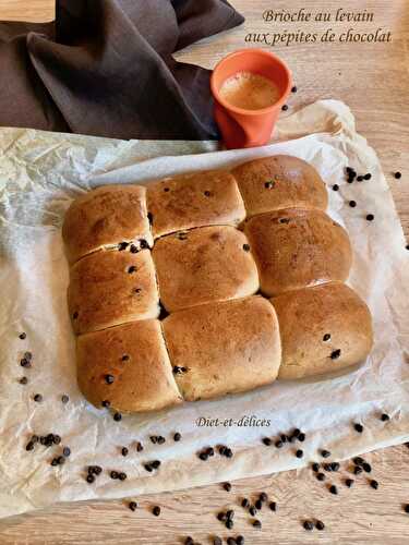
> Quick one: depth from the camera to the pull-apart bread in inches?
25.2 inches.
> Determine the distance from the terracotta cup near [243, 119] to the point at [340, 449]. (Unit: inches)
10.9 inches.
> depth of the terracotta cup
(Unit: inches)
26.4 inches.
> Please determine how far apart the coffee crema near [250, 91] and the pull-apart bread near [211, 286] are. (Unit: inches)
7.0 inches.
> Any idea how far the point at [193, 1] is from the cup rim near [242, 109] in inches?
6.1 inches.
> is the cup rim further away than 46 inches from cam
No.
